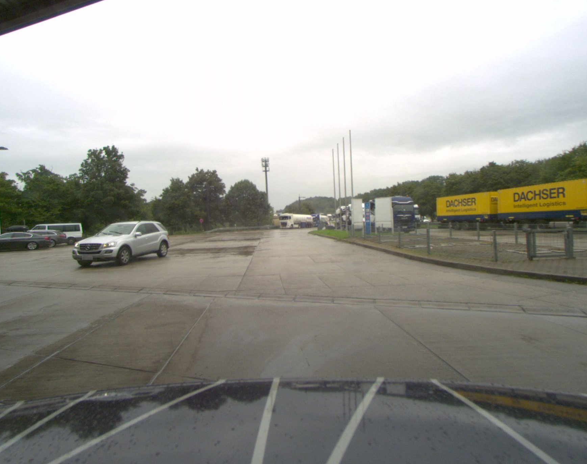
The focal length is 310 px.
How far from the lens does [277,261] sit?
12.8 metres

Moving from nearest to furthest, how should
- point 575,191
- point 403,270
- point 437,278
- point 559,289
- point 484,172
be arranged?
point 559,289
point 437,278
point 403,270
point 575,191
point 484,172

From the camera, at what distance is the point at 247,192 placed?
6431 centimetres

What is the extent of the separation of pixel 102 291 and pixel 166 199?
49837 mm

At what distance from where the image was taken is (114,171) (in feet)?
135

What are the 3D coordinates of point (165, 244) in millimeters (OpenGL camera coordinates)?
(-6329, -620, -14779)

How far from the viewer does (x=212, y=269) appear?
11.1 meters

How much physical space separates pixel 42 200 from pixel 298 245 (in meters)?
35.7

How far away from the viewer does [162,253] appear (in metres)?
14.3

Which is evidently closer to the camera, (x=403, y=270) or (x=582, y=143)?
(x=403, y=270)

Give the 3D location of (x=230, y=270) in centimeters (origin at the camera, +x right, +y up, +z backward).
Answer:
(-221, -132, -1052)

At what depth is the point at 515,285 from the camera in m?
7.61

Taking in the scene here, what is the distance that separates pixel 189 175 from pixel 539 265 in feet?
200

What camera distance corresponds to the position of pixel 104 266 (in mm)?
12200

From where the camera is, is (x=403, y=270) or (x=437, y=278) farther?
(x=403, y=270)

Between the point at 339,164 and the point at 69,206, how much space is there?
35588 mm

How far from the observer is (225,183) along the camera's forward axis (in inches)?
2460

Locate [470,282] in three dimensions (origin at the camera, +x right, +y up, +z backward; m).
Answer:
(4.41, -1.26, -8.00)

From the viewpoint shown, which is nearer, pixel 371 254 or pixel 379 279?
pixel 379 279

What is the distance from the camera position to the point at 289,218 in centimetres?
6865

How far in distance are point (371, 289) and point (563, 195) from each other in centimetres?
2591

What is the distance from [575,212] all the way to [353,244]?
17.7 meters

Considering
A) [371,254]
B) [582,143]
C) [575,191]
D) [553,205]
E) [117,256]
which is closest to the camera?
[117,256]
